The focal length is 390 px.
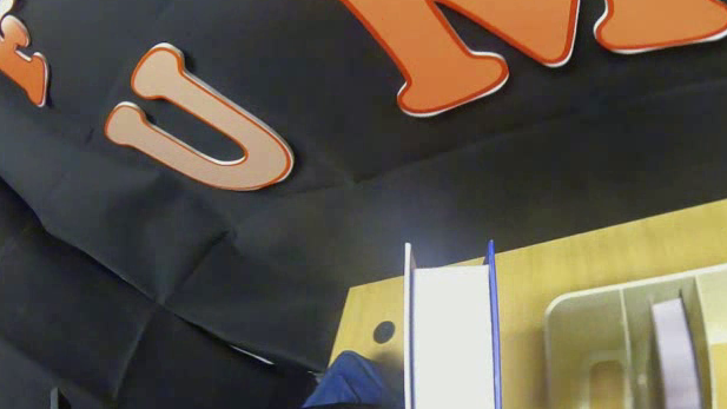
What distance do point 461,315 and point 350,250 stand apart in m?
0.597

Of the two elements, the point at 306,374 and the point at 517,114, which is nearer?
the point at 517,114

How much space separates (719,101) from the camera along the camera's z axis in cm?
25.2

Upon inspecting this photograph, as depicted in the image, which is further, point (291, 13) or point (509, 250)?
point (509, 250)

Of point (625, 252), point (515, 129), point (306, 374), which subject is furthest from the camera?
point (306, 374)

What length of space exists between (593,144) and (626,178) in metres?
0.100

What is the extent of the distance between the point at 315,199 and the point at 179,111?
25.9 centimetres

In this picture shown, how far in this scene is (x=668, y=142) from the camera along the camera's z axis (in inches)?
13.05

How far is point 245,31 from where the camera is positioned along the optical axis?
333 mm

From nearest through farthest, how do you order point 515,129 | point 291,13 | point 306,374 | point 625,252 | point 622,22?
1. point 622,22
2. point 291,13
3. point 515,129
4. point 625,252
5. point 306,374

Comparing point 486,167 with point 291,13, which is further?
point 486,167

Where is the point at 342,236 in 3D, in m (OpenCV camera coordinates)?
(-0.038, 0.063, 0.668)

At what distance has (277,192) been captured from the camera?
22.77 inches

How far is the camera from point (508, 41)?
290 mm

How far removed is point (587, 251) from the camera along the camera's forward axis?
1.777 feet

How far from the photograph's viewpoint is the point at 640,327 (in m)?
0.334

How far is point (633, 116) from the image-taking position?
1.041 ft

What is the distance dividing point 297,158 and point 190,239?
343mm

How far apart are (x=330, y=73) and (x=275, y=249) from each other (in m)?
0.456

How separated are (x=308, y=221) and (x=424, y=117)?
12.52 inches

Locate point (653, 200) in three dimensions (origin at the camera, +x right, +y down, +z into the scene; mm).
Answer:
(431, -25, 446)

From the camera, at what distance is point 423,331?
11.8 cm

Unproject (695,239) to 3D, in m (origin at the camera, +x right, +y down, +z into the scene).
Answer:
(0.515, 0.039, 0.418)
